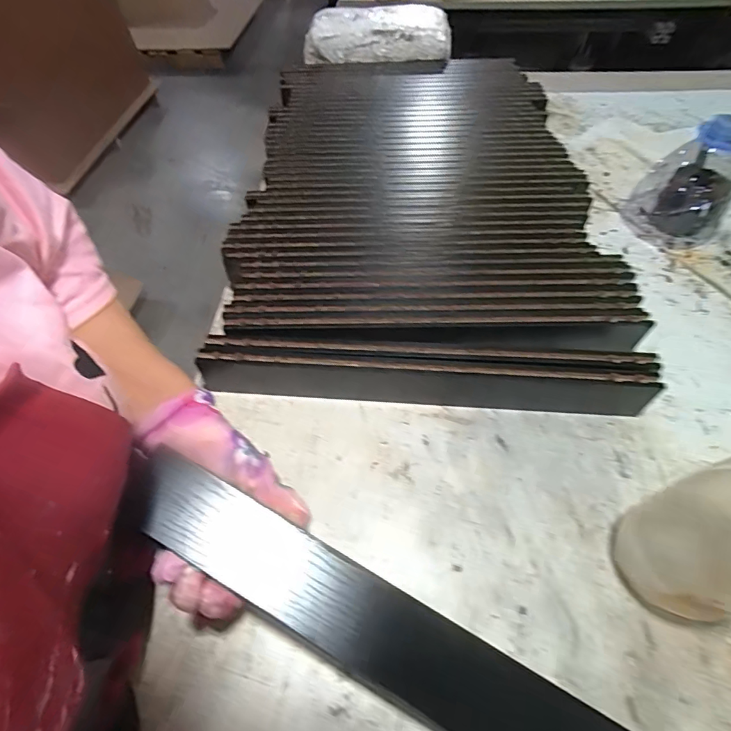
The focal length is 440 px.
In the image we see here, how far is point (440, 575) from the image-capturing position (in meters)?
0.345

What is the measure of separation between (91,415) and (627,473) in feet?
1.311

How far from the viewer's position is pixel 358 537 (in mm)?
358

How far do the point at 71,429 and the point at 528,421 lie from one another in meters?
0.358

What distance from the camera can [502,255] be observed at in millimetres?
461

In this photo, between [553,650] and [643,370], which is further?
[643,370]

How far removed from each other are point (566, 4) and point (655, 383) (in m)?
1.367

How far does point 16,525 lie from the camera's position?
0.166 meters

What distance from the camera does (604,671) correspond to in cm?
31.8

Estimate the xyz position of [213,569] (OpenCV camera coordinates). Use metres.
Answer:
(-0.095, 0.124, 0.278)

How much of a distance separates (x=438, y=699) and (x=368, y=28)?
918 millimetres

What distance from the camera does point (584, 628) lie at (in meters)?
0.332

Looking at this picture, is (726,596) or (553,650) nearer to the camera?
(726,596)

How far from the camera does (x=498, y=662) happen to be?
0.285 metres

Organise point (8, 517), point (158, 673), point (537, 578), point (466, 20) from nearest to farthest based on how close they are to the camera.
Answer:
point (8, 517) → point (158, 673) → point (537, 578) → point (466, 20)

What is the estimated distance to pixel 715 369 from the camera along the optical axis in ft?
1.483

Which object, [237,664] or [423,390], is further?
[423,390]

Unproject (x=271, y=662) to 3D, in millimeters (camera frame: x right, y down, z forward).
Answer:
(-65, 198, 312)

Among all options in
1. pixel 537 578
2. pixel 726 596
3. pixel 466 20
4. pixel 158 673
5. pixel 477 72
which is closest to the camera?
pixel 726 596

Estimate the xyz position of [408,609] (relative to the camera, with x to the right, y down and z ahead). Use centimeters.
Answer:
(2.5, 14.9, 28.9)

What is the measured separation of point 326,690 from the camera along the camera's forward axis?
306mm

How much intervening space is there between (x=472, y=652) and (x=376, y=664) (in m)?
0.060

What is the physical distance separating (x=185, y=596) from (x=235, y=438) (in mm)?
100
